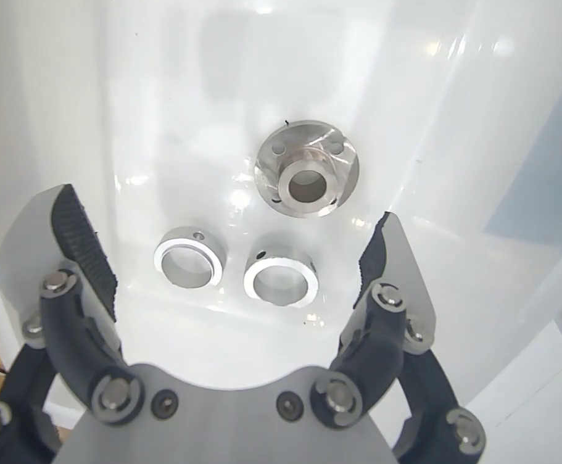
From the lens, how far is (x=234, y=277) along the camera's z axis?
218mm

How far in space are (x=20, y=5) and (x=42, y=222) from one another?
14.1 centimetres

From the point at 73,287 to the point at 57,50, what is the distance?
0.148 meters

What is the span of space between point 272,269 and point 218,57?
0.429 feet

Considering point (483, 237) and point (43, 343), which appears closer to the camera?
point (43, 343)

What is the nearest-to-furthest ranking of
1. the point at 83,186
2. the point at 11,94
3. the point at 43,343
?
the point at 43,343, the point at 11,94, the point at 83,186

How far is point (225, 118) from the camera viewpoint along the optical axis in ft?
0.505

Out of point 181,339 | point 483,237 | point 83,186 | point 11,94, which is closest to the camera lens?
point 11,94

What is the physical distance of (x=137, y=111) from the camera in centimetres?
15.1

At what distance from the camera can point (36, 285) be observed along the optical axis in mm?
70

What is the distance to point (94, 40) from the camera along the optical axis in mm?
130

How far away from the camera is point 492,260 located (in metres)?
0.211

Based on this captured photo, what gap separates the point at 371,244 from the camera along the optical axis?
12.0cm

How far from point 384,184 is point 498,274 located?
0.361ft

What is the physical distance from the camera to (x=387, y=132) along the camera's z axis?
160mm

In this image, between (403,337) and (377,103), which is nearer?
(403,337)

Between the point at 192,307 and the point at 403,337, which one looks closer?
the point at 403,337

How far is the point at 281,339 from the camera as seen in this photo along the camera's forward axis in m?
0.255

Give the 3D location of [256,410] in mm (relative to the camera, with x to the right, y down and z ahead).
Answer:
(-5, 35, 61)

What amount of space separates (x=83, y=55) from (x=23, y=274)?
0.131 metres

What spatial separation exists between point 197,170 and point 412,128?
0.120 meters

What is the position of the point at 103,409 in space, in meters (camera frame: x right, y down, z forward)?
(-0.034, 0.034, 0.054)

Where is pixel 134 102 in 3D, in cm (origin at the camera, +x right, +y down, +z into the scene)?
(-8.2, -7.3, 14.9)
